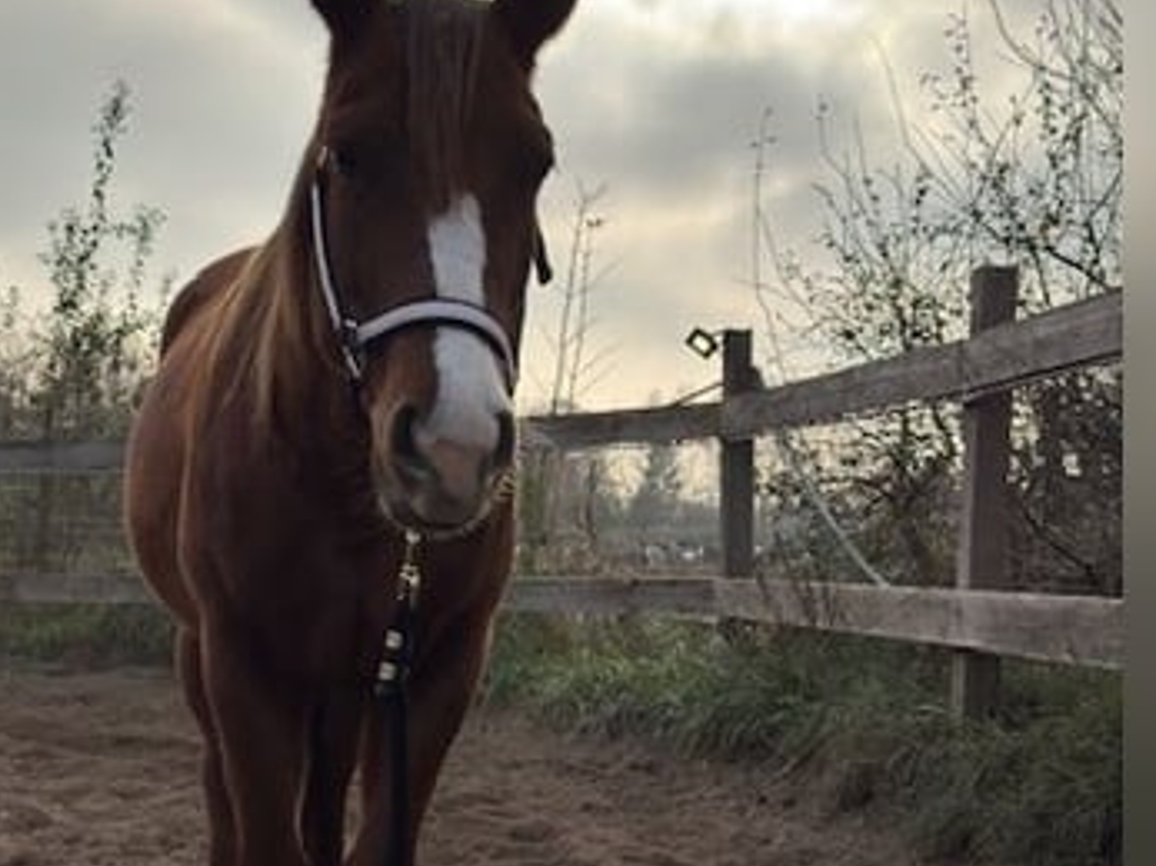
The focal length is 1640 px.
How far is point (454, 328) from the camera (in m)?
2.186
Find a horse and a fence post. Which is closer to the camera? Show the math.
Horse: pixel (344, 477), depth: about 267.3 cm
Fence post: pixel (984, 494), depth: about 431.8 cm
Comparison: 267.3 < 431.8
Closer to the camera: horse
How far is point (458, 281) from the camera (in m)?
2.217
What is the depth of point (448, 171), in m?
2.288
